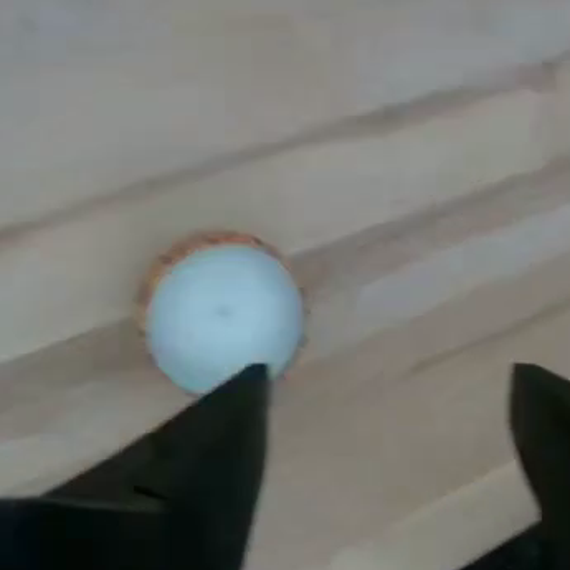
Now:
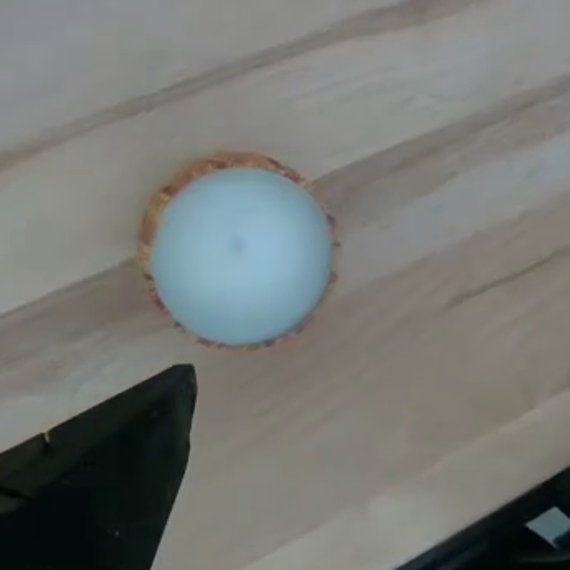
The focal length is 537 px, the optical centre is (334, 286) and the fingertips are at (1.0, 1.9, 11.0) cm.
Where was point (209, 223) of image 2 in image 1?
[201, 290]
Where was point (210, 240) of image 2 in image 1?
[201, 305]
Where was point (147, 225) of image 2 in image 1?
[145, 289]
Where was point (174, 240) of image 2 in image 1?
[169, 303]
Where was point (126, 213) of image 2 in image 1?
[125, 279]
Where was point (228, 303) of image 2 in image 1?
[212, 359]
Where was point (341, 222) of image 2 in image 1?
[312, 293]
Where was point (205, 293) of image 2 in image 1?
[193, 350]
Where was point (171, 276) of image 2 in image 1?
[163, 334]
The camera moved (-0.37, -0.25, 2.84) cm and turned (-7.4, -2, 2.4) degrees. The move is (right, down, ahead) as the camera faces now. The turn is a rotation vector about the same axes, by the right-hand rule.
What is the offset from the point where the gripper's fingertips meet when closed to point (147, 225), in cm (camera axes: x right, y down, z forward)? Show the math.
In image 1: (145, 289)
Lens distortion: small
With the camera's turn undone = (145, 289) rotated by (7.4, 2, -2.4) degrees = (163, 227)
Parallax in x = 163 − 147 = 16 px
Pixels from centre = 163 − 334 = -171 px
Depth = (focal length × move right − pixels from centre × move ahead) / parallax = (537 × (-0.37) − (-171) × 2.84) / 16 = (-198.69 − (-485.64)) / 16 = 286.95 / 16 = 17.9 cm
Right of the camera = (x − centre x) × depth / focal length = (147 − 334) × 17.9 / 537 = -6.2 cm
Down from the camera = (y − centre y) × depth / focal length = (225 − 286) × 17.9 / 537 = -2.0 cm
Offset = (right, down, depth) − fingertips = (-6.2, -2.0, 17.9) − (1.0, 1.9, 11.0) = (-7.2, -3.9, 6.9) cm
Is that point where the fingertips would close? no
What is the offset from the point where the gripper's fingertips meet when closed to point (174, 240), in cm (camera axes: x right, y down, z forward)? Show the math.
In image 1: (169, 303)
Lens distortion: small
With the camera's turn undone = (169, 303) rotated by (7.4, 2, -2.4) degrees = (188, 240)
Parallax in x = 188 − 174 = 14 px
Pixels from centre = 188 − 334 = -146 px
Depth = (focal length × move right − pixels from centre × move ahead) / parallax = (537 × (-0.37) − (-146) × 2.84) / 14 = (-198.69 − (-414.64)) / 14 = 215.95 / 14 = 15.4 cm
Right of the camera = (x − centre x) × depth / focal length = (174 − 334) × 15.4 / 537 = -4.6 cm
Down from the camera = (y − centre y) × depth / focal length = (240 − 286) × 15.4 / 537 = -1.3 cm
Offset = (right, down, depth) − fingertips = (-4.6, -1.3, 15.4) − (1.0, 1.9, 11.0) = (-5.6, -3.2, 4.4) cm
Is that point where the fingertips would close? no
